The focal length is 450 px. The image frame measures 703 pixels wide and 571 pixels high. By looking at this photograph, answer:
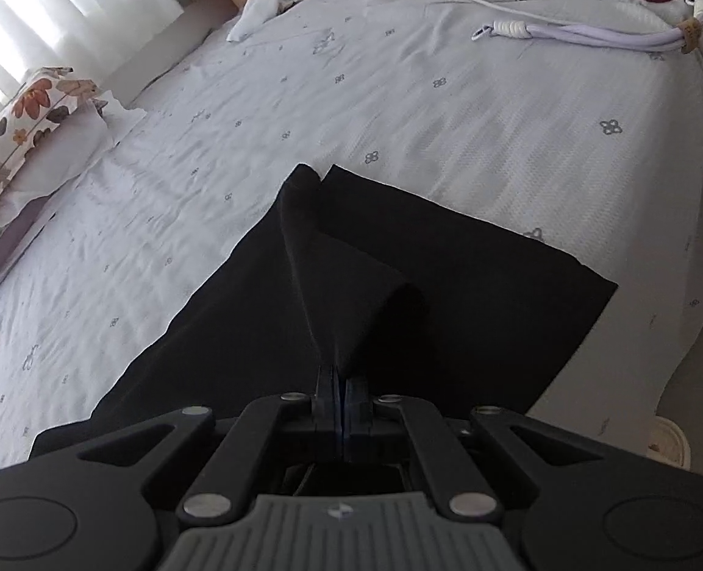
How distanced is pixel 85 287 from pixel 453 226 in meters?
0.493

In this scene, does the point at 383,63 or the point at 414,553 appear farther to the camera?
the point at 383,63

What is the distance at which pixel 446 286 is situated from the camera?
0.639ft

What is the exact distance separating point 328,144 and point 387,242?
154 millimetres

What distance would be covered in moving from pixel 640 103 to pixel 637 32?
8.1cm

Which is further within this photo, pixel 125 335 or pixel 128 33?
pixel 128 33

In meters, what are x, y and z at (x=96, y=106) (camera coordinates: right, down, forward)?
(-0.733, -0.507, 1.083)

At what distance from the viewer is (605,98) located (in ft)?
0.697

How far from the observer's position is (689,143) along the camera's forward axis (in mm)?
213

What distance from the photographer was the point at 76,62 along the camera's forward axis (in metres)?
1.330

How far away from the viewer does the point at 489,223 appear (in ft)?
0.701

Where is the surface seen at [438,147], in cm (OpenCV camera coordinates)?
(5.5, -8.6, 27.3)

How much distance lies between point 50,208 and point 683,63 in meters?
1.360

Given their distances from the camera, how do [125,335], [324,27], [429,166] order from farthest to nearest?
[324,27]
[125,335]
[429,166]

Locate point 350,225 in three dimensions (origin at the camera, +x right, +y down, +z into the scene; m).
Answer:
(-0.001, -0.035, 0.259)

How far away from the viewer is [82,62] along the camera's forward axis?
4.406 ft

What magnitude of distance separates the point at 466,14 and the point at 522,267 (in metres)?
0.303

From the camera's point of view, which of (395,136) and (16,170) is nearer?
(395,136)

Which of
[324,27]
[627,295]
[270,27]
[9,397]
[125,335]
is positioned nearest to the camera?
[627,295]

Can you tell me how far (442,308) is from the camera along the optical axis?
0.182 meters

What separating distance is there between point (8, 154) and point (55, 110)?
185 millimetres

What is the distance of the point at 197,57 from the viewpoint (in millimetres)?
1271

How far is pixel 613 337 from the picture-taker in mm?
171
